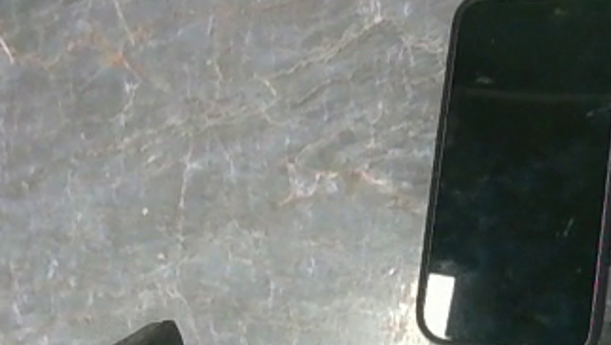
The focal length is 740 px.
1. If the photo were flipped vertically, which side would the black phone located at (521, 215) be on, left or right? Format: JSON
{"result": "right"}
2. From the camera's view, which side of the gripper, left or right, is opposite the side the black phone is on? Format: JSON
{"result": "left"}
